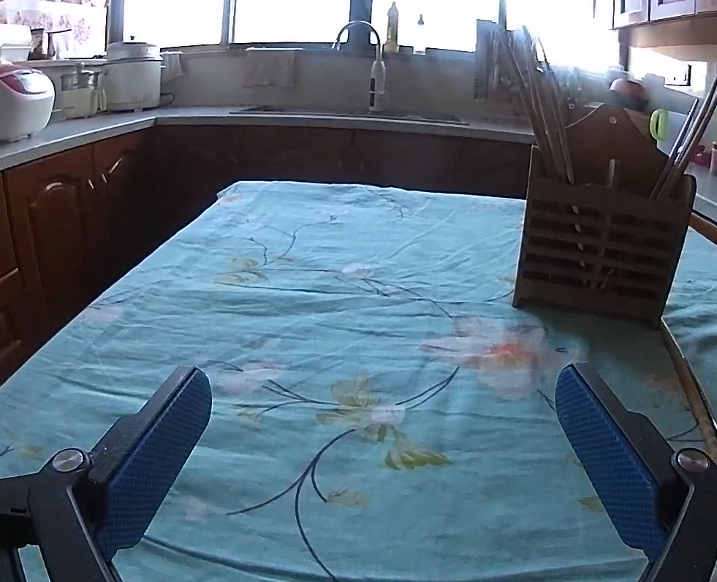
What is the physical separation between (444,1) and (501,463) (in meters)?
2.11

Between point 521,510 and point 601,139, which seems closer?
point 521,510

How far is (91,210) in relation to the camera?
3.708ft

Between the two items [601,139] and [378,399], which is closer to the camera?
[378,399]

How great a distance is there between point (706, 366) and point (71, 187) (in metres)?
1.33

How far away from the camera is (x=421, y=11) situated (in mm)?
1770

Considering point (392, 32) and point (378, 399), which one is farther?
point (392, 32)

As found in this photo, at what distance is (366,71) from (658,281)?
1701 millimetres

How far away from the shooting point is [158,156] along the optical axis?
1.44 meters

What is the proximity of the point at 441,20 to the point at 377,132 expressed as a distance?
911 mm

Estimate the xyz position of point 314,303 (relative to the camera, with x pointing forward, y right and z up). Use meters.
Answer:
(0.369, -0.036, -0.010)

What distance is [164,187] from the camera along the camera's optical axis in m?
1.48

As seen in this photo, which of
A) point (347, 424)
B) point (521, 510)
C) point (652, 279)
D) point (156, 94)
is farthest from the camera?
point (156, 94)

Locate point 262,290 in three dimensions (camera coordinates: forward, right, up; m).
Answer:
(0.381, -0.082, 0.000)

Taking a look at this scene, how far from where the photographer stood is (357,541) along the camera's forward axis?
0.577 ft

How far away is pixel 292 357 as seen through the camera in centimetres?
30.1

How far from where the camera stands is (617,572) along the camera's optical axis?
14.7cm

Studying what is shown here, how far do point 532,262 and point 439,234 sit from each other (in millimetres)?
190

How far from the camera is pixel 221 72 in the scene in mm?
1801

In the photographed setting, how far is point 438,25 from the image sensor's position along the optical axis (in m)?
1.79

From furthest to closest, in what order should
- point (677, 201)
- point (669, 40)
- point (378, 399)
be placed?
1. point (669, 40)
2. point (677, 201)
3. point (378, 399)

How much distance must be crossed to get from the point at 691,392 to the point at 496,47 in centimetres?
162.7

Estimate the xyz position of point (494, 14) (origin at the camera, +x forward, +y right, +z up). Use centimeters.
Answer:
(174.6, 63.0, 127.4)
